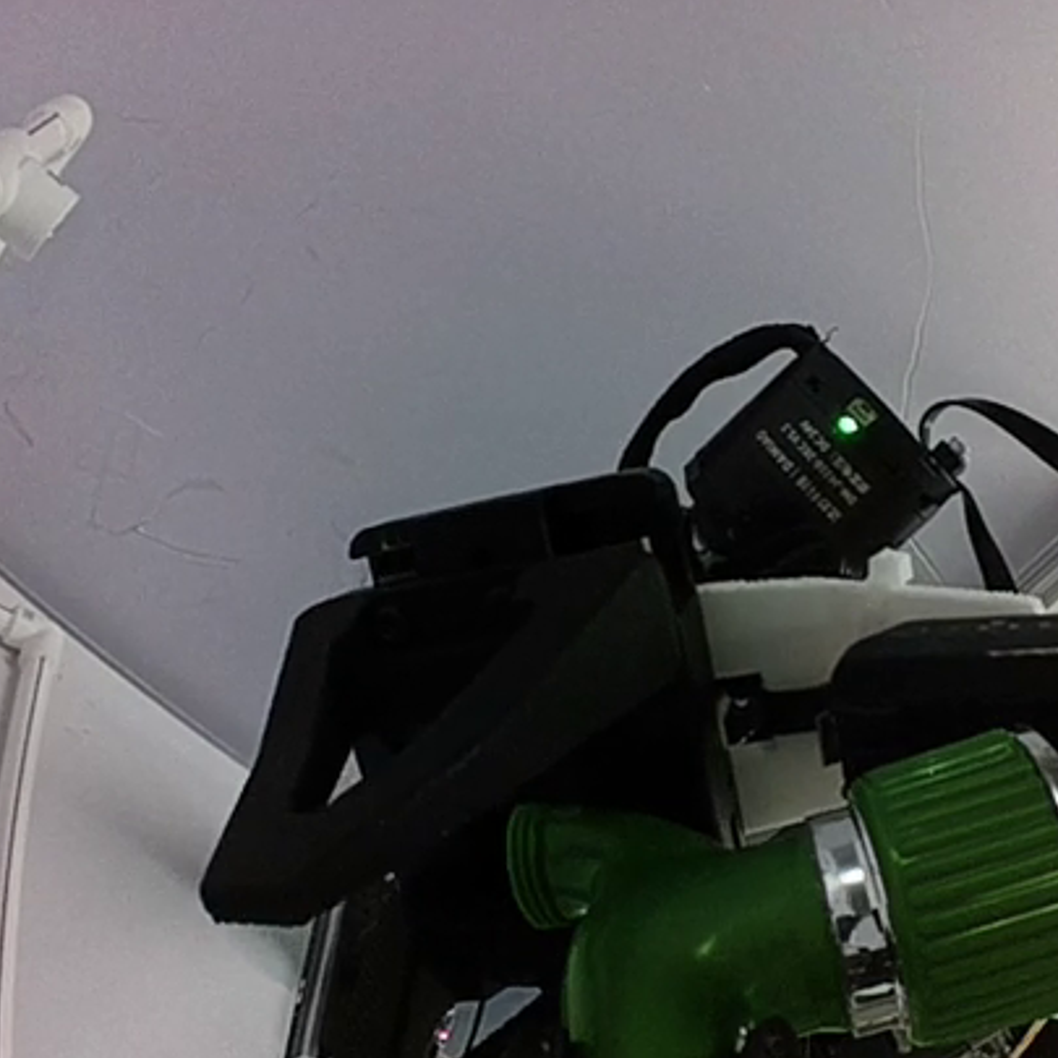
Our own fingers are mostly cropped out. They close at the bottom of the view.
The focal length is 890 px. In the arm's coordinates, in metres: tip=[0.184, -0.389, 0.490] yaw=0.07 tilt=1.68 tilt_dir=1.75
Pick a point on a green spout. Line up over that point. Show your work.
Green spout: pixel (646, 1007)
Spot straight below the gripper: (664, 1045)
Gap right in the image ≈ -0.006 m
Gap up in the image ≈ -0.001 m
Image right, in the arm's axes = (cos(yaw), sin(yaw)) = (cos(0.07), sin(0.07)) = (0.998, 0.070)
Image up, in the arm's axes = (-sin(yaw), cos(yaw)) = (-0.070, 0.998)
Move = gap right × image right + gap up × image up = -0.006 × (0.998, 0.070) + (-0.001) × (-0.070, 0.998) = (-0.006, -0.001) m
New position = tip + move = (0.184, -0.389) + (-0.006, -0.001) = (0.178, -0.390) m
Length of the move = √((-0.006)² + (-0.001)²) = 0.006 m
Lined up to begin with (within 0.02 m)? 0.006 < 0.02, so yes
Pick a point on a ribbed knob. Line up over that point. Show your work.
Ribbed knob: pixel (973, 881)
Spot straight below the gripper: (664, 1045)
Gap right in the image ≈ 0.011 m
Gap up in the image ≈ 0.003 m
Image right, in the arm's axes = (cos(yaw), sin(yaw)) = (cos(0.07), sin(0.07)) = (0.998, 0.070)
Image up, in the arm's axes = (-sin(yaw), cos(yaw)) = (-0.070, 0.998)
Move = gap right × image right + gap up × image up = 0.011 × (0.998, 0.070) + 0.003 × (-0.070, 0.998) = (0.011, 0.004) m
New position = tip + move = (0.184, -0.389) + (0.011, 0.004) = (0.195, -0.385) m
Length of the move = √(0.011² + 0.004²) = 0.012 m
Lined up to begin with (within 0.02 m)? 0.012 < 0.02, so yes
